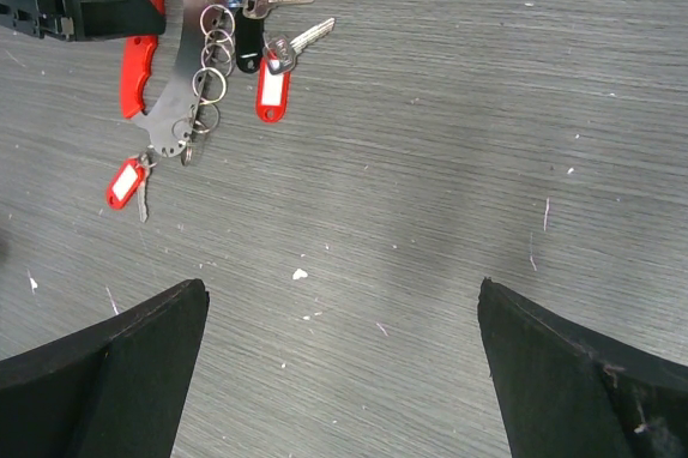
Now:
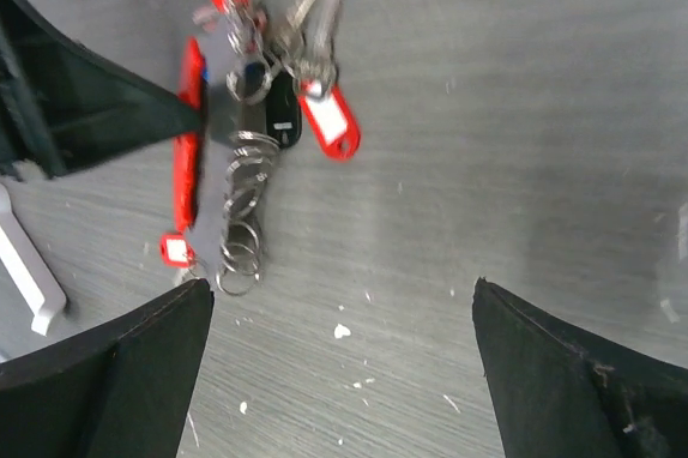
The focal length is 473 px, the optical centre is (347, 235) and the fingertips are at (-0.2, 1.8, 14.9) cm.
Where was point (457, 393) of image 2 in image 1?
[387, 321]
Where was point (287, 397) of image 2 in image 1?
[239, 330]
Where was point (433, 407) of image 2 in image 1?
[367, 332]
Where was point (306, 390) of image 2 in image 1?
[258, 323]
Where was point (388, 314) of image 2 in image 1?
[342, 261]
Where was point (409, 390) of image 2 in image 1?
[350, 320]
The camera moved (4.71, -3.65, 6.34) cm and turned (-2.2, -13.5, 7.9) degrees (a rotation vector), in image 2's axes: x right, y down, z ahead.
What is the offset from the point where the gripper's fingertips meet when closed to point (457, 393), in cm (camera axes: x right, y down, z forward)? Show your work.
Match in image 1: (387, 321)
Lens distortion: small
Without the rotation = (387, 321) rotated by (2.2, 13.5, -7.9) degrees = (514, 292)
Shift in y = 292 - 393 = -101 px
Pixels from centre = 292 - 235 = 57 px
Depth = (focal length · move down - pixels from centre · move ahead) / shift = (473 · (-3.65) - 57 · 6.34) / (-101) = (-1726.45 - 361.38) / (-101) = -2087.83 / (-101) = 20.7 cm
Right of the camera = (x - centre x) · depth / focal length = (457 - 347) · 20.7 / 473 = 4.8 cm
Down from the camera = (y - centre y) · depth / focal length = (393 - 235) · 20.7 / 473 = 6.9 cm
Offset = (right, down, depth) - fingertips = (4.8, 6.9, 20.7) - (-0.2, 1.8, 14.9) = (5.0, 5.1, 5.8) cm
Between the fingers? no
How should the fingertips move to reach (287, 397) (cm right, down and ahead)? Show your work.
Match in image 1: (239, 330)
Lens distortion: small
Without the rotation = (239, 330) rotated by (2.2, 13.5, -7.9) degrees = (365, 315)
Shift in y = 315 - 397 = -82 px
Pixels from centre = 315 - 235 = 80 px
Depth = (focal length · move down - pixels from centre · move ahead) / shift = (473 · (-3.65) - 80 · 6.34) / (-82) = (-1726.45 - 507.2) / (-82) = -2233.65 / (-82) = 27.2 cm
Right of the camera = (x - centre x) · depth / focal length = (287 - 347) · 27.2 / 473 = -3.5 cm
Down from the camera = (y - centre y) · depth / focal length = (397 - 235) · 27.2 / 473 = 9.3 cm
Offset = (right, down, depth) - fingertips = (-3.5, 9.3, 27.2) - (-0.2, 1.8, 14.9) = (-3.3, 7.5, 12.3) cm
Between the fingers? no
